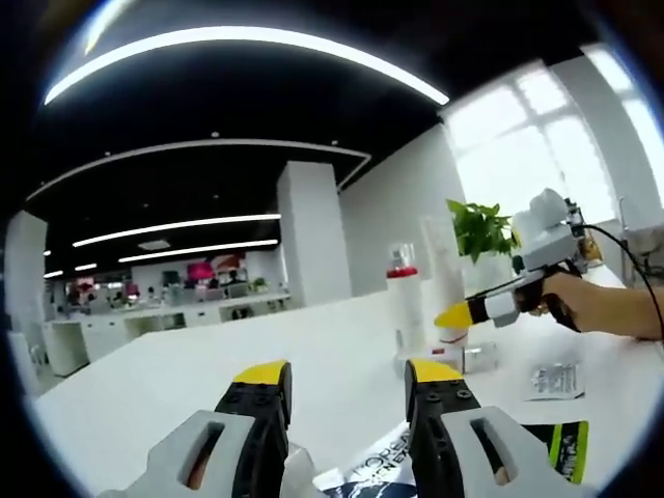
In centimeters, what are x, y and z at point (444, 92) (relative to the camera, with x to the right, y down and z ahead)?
(108.4, -178.3, 163.2)

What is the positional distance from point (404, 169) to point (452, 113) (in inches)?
40.73

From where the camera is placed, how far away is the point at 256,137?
2.28m

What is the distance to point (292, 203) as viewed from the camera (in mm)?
2820

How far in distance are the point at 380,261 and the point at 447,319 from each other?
306.6 cm

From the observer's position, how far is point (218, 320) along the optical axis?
1.93 metres

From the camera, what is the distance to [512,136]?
4.609 feet

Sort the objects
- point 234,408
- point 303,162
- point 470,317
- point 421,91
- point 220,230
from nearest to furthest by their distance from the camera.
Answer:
1. point 234,408
2. point 470,317
3. point 421,91
4. point 303,162
5. point 220,230

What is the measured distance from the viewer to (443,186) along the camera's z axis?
221.9cm

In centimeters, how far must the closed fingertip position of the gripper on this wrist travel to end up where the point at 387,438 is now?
9.2

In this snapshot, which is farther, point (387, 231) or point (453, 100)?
point (387, 231)

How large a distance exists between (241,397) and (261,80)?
7.974 feet

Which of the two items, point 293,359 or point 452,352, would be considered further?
point 293,359

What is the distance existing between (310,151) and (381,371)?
315.6 cm

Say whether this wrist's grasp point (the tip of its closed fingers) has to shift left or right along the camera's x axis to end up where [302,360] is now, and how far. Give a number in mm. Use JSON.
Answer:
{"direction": "left", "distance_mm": 62}

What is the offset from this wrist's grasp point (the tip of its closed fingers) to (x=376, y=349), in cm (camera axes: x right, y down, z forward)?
(5.7, 9.1, 20.5)

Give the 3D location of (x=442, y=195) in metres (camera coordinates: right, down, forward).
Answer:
(1.144, -0.746, 2.253)

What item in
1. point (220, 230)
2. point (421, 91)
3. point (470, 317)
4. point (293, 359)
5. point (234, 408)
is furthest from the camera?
point (220, 230)

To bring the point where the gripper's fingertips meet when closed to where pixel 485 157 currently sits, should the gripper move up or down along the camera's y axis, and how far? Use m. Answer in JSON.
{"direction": "up", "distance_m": 1.119}

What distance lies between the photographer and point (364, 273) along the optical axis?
356.7 cm

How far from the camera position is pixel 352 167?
132.76 inches

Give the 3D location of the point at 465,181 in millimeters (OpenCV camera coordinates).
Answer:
(1319, -857, 1983)

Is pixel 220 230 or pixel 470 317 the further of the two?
pixel 220 230

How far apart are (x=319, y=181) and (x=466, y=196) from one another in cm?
200.8

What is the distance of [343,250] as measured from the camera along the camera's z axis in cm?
316.3

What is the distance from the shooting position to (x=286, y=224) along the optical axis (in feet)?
10.03

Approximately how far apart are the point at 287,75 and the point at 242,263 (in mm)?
3674
